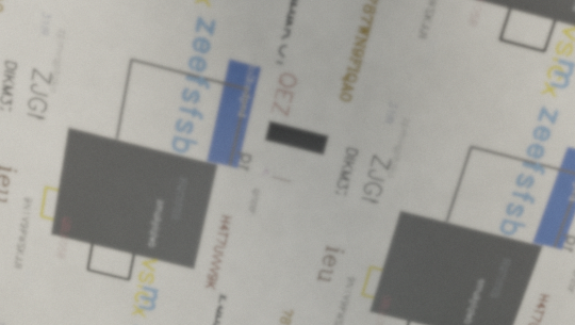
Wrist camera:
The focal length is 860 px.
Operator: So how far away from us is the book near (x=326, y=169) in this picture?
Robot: 16.3 cm from the camera.
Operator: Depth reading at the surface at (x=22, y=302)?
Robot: Looks like 17.7 cm.
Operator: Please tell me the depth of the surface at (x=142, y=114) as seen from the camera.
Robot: 16.2 cm or so.
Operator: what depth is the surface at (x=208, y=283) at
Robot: Its depth is about 17.3 cm.
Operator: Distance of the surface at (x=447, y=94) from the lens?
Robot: Approximately 15.6 cm.
